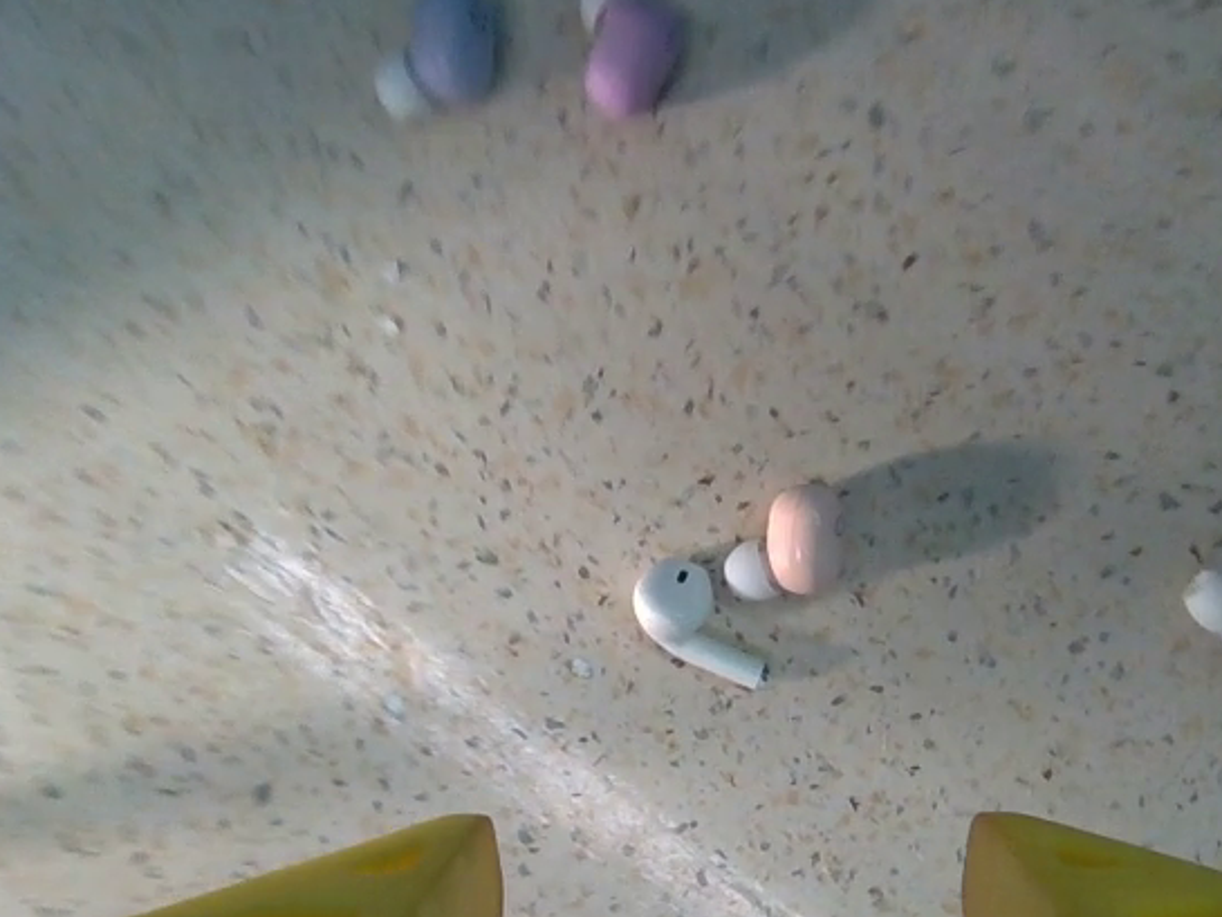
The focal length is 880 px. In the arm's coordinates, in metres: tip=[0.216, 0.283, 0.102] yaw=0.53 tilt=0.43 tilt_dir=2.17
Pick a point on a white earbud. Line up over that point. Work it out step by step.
White earbud: pixel (673, 593)
Where the gripper would land: (743, 692)
Gap right in the image ≈ -0.013 m
Gap up in the image ≈ 0.021 m
Image right, in the arm's axes = (cos(yaw), sin(yaw)) = (cos(0.53), sin(0.53)) = (0.863, 0.506)
Image up, in the arm's axes = (-sin(yaw), cos(yaw)) = (-0.506, 0.863)
Move = gap right × image right + gap up × image up = -0.013 × (0.863, 0.506) + 0.021 × (-0.506, 0.863) = (-0.022, 0.012) m
New position = tip + move = (0.216, 0.283) + (-0.022, 0.012) = (0.194, 0.295) m
Length of the move = √((-0.022)² + 0.012²) = 0.025 m
Lined up to begin with (within 0.02 m)? 0.025 ≥ 0.02, so no
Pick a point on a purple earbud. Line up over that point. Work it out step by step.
Purple earbud: pixel (442, 70)
Where the gripper would land: (743, 692)
Gap right in the image ≈ -0.056 m
Gap up in the image ≈ 0.123 m
Image right, in the arm's axes = (cos(yaw), sin(yaw)) = (cos(0.53), sin(0.53)) = (0.863, 0.506)
Image up, in the arm's axes = (-sin(yaw), cos(yaw)) = (-0.506, 0.863)
Move = gap right × image right + gap up × image up = -0.056 × (0.863, 0.506) + 0.123 × (-0.506, 0.863) = (-0.111, 0.078) m
New position = tip + move = (0.216, 0.283) + (-0.111, 0.078) = (0.105, 0.361) m
Length of the move = √((-0.111)² + 0.078²) = 0.136 m
Lined up to begin with (within 0.02 m)? 0.136 ≥ 0.02, so no
